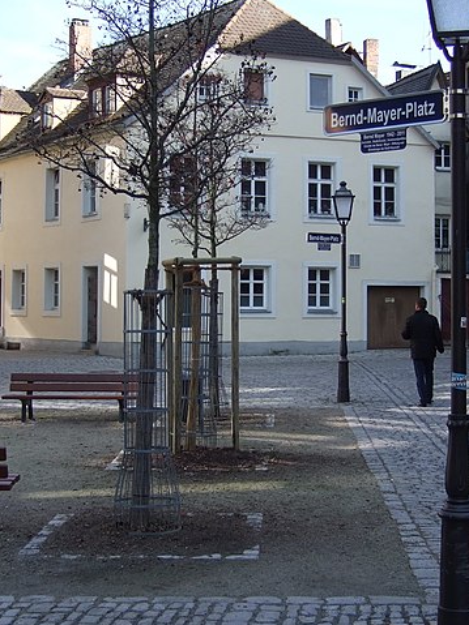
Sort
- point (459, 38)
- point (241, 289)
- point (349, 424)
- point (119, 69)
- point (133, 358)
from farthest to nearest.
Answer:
point (241, 289), point (349, 424), point (119, 69), point (133, 358), point (459, 38)

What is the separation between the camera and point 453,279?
548 cm

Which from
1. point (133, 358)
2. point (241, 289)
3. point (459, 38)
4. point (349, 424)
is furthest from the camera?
point (241, 289)

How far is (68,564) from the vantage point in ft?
23.7

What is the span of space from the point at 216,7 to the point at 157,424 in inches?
170

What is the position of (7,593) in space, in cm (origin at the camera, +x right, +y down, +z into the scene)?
(-142, 175, 657)

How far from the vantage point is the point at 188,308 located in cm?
1311

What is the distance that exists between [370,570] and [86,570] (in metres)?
1.89

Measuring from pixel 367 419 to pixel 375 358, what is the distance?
16.7m

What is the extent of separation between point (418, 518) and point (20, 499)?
357 centimetres

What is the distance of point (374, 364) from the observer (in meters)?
29.3

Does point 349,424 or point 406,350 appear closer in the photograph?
point 349,424

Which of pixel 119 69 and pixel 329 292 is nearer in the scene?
pixel 119 69

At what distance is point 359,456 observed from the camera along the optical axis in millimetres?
12089

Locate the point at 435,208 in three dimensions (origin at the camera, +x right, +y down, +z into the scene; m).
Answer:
(7.49, -3.89, 38.97)

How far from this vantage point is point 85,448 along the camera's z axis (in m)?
12.7

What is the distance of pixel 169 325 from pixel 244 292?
2474cm

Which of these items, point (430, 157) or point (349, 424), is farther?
point (430, 157)

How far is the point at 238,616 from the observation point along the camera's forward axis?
601cm

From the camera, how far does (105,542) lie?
7.81m

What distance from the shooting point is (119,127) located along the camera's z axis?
11348 millimetres

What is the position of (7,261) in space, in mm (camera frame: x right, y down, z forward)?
(-8857, -1986, 40718)

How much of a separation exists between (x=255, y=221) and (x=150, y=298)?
71.7ft
